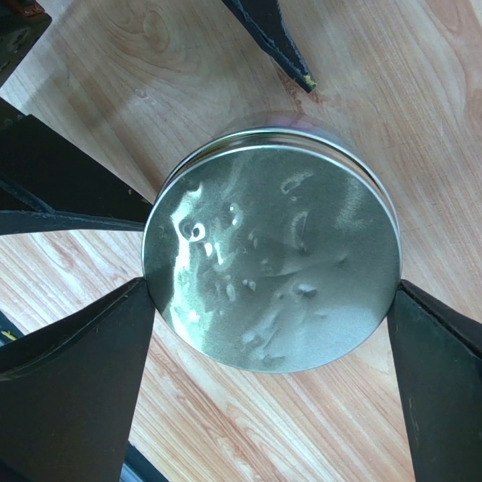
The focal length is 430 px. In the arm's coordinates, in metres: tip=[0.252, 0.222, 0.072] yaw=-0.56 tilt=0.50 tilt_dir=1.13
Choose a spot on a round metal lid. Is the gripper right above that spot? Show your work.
Round metal lid: pixel (271, 250)
Going straight down, the gripper lands at: (265, 289)
Gap right in the picture: about 0.003 m
Gap up in the picture: about 0.021 m
Picture right, in the arm's axes = (cos(yaw), sin(yaw)) = (cos(-0.56), sin(-0.56)) = (0.847, -0.531)
Picture up, in the arm's axes = (-sin(yaw), cos(yaw)) = (0.531, 0.847)
Move = gap right * picture right + gap up * picture up = 0.003 * (0.847, -0.531) + 0.021 * (0.531, 0.847) = (0.014, 0.016) m
Goal = tip + move = (0.252, 0.222) + (0.014, 0.016) = (0.266, 0.238) m
Length of the move = sqrt(0.014^2 + 0.016^2) = 0.021 m
Lined up (within 0.02 m)? 0.021 >= 0.02, so no
